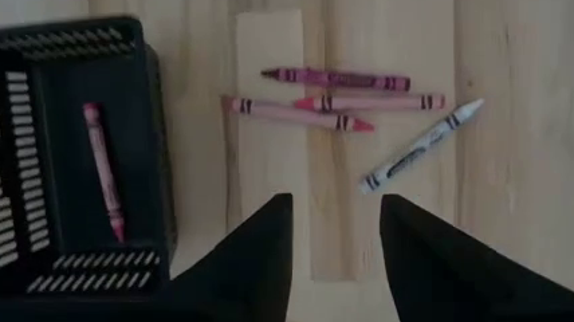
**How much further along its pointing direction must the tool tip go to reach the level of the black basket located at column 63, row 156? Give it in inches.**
6.7 in

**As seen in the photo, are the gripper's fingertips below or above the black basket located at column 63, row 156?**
Below

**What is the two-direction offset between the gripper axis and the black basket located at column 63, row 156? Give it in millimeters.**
Left: 173 mm and down: 54 mm

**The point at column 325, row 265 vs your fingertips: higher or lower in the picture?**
Lower

